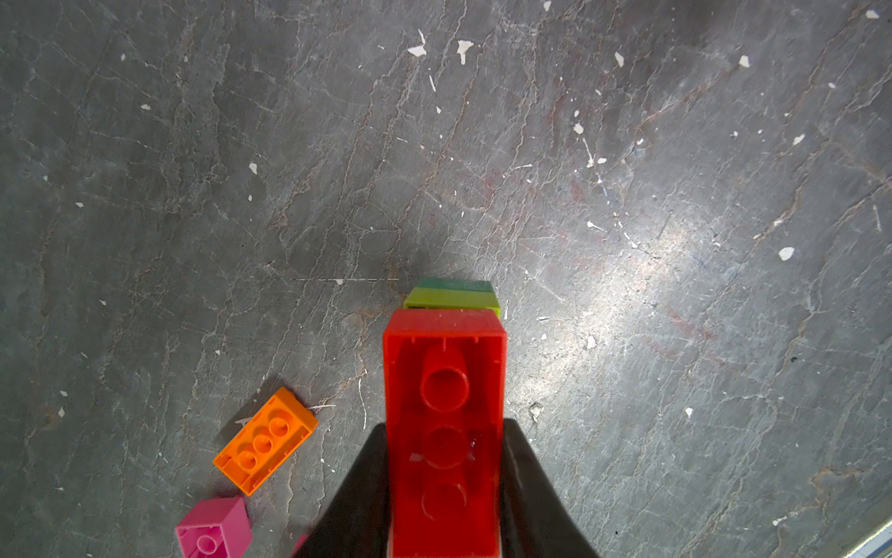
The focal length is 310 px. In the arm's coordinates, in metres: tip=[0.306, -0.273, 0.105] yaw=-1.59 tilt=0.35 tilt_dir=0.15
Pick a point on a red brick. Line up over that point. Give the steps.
Red brick: pixel (444, 387)
Spot straight below the gripper: (445, 443)
Gap right in the image ≈ 0.001 m
Gap up in the image ≈ 0.025 m
Image right, in the arm's axes = (cos(yaw), sin(yaw)) = (cos(-1.59), sin(-1.59)) = (-0.019, -1.000)
Image up, in the arm's axes = (-sin(yaw), cos(yaw)) = (1.000, -0.019)
Move = gap right · image right + gap up · image up = 0.001 · (-0.019, -1.000) + 0.025 · (1.000, -0.019) = (0.025, -0.001) m
Goal = tip + move = (0.306, -0.273) + (0.025, -0.001) = (0.331, -0.274) m
Distance to move = √(0.025² + (-0.001)²) = 0.025 m
Lined up to begin with (within 0.02 m)? 0.025 ≥ 0.02, so no
